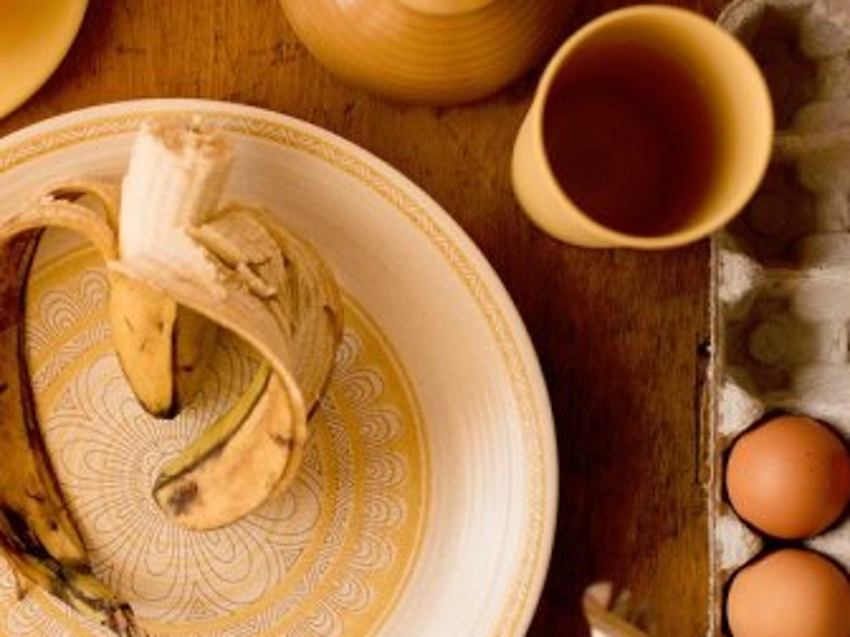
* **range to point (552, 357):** 23 inches.
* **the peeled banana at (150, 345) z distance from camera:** 21 inches.
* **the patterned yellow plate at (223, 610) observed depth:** 23 inches.
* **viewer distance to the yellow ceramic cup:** 22 inches.
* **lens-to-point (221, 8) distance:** 23 inches.
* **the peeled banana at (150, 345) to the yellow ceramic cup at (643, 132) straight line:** 7 inches.
